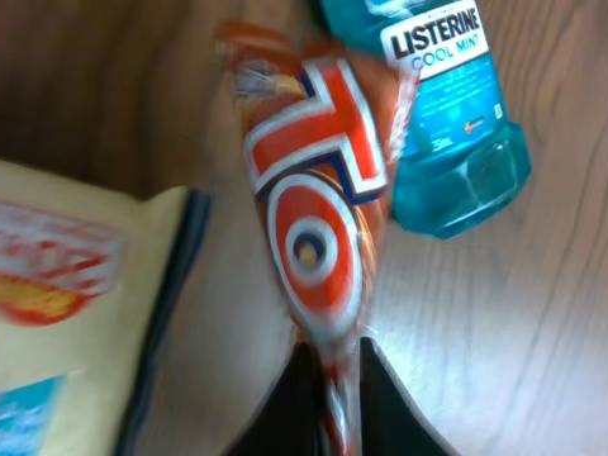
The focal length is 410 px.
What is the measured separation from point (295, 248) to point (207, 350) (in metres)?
0.11

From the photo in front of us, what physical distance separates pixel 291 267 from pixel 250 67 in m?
0.04

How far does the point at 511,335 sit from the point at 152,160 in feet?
0.75

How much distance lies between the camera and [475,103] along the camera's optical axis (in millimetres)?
176

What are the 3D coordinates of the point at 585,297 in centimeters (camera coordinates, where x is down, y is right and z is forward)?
(4.9, 20.1, 28.1)

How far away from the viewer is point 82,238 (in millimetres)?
125

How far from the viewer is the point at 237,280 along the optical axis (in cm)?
17.7

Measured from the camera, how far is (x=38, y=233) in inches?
4.77

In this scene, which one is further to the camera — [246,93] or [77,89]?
[77,89]

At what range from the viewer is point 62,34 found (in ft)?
0.48

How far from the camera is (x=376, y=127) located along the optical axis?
7.9 centimetres

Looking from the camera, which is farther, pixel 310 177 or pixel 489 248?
pixel 489 248

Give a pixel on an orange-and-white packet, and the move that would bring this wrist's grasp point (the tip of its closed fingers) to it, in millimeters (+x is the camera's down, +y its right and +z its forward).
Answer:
(310, 228), offset (-34, -4, -17)

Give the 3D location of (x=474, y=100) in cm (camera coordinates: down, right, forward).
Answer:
(-5.6, 7.5, 17.6)

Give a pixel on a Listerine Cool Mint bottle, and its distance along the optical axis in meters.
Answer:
(451,114), 0.172 meters

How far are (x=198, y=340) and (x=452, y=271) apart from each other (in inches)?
5.52

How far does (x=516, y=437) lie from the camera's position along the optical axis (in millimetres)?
258

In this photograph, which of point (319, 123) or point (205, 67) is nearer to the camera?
point (319, 123)

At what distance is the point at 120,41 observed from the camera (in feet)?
0.50
